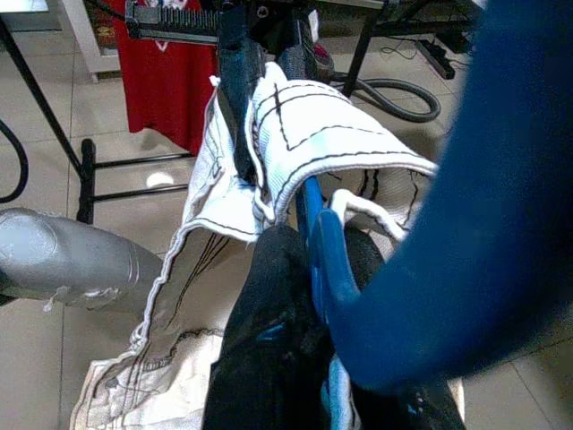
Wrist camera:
Input: How far does pixel x=489, y=147 lie from the point of view of this shot? Roughly is fine.
Output: 0.07 m.
Input: What's the depth to pixel x=520, y=289? Roughly is fine.
Output: 0.06 m.
Input: Is it the case that pixel x=139, y=279 lies farther from the camera than pixel x=543, y=245?
Output: Yep.
Input: Estimate, in the real 3D scene, the distance from pixel x=556, y=118 to pixel x=543, y=245. Roughly is fine.
Output: 0.02 m.
